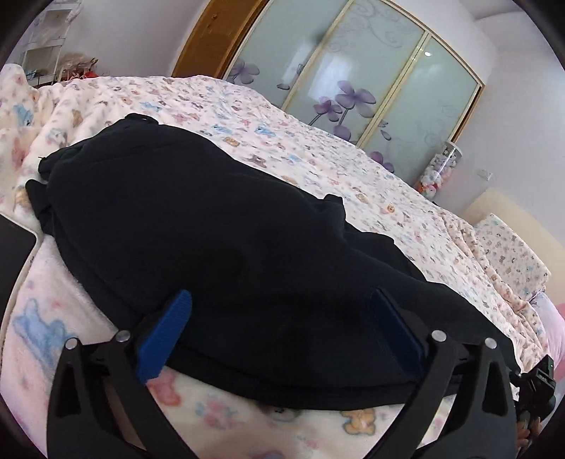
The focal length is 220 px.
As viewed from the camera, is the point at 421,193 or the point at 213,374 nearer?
the point at 213,374

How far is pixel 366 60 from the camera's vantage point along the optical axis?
4.974 feet

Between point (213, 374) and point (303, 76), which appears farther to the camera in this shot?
point (303, 76)

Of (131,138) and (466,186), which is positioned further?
(466,186)

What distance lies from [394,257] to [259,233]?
0.178m

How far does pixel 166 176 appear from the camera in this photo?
0.143 m

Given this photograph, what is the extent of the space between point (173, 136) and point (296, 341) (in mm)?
200

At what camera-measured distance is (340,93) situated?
1.757m

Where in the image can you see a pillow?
(512,254)

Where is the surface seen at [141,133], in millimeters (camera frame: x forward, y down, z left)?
(155, -90, 131)

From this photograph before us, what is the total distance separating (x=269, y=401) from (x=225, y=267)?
8.0 cm

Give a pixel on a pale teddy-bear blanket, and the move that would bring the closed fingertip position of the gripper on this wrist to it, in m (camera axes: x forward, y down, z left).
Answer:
(317,159), offset (0.379, -0.210, -0.086)

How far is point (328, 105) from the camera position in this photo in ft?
6.045

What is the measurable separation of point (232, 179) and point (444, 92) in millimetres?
2627

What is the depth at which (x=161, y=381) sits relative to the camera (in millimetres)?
66

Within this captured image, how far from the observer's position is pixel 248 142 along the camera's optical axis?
0.399 meters

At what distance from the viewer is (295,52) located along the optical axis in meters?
1.588

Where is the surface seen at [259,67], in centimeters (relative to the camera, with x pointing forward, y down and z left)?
(172.1, -163.4, 23.3)

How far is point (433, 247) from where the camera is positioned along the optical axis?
0.495 m
